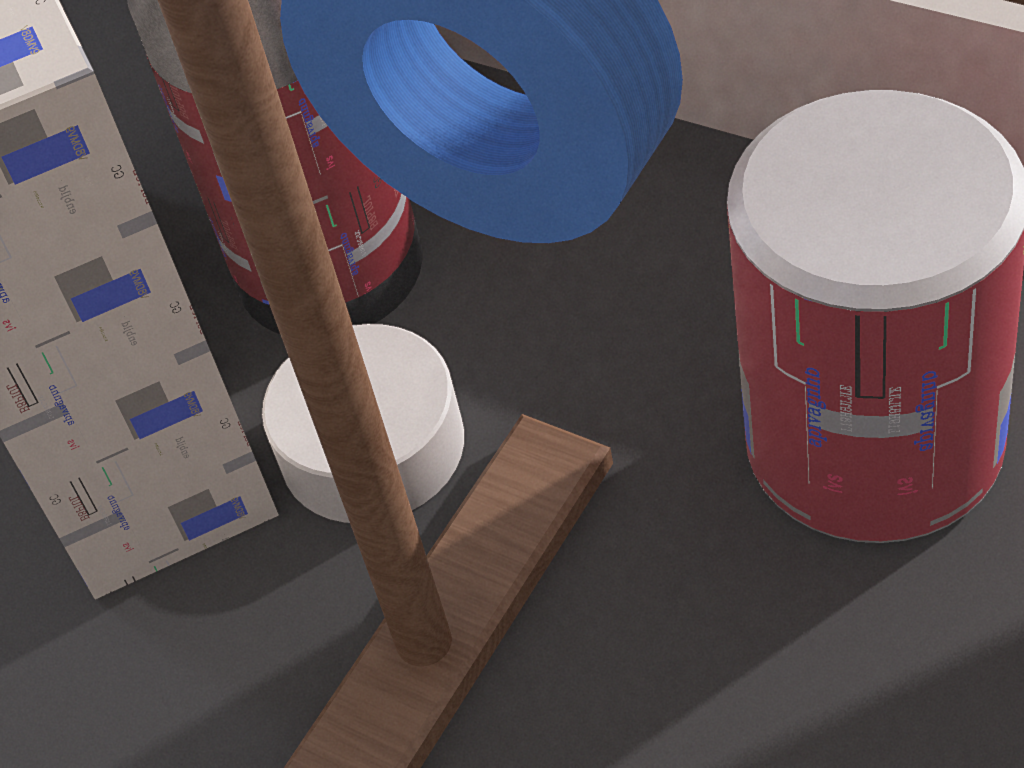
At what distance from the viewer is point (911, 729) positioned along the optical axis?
20.33 inches

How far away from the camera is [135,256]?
49.0cm

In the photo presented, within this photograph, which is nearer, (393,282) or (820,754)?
(820,754)

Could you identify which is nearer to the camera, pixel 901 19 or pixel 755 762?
pixel 755 762

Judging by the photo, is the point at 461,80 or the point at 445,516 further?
the point at 445,516

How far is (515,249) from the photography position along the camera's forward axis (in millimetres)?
639

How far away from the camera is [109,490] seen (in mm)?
547

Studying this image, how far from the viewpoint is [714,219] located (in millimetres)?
635

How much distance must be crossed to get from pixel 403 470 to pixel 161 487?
0.225 ft

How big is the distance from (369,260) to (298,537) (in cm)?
9.0

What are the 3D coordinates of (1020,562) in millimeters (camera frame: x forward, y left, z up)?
(542, -140, -49)

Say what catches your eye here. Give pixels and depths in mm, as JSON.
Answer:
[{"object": "can", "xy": [877, 310], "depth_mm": 469}]

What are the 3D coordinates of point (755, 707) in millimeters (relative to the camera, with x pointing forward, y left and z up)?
(527, -65, -87)

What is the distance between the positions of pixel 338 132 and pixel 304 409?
0.831ft

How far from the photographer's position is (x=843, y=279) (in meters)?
0.470

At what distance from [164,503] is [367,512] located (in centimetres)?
10.6

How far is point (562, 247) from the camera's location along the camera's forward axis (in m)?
0.637

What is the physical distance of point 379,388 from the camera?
0.579 m
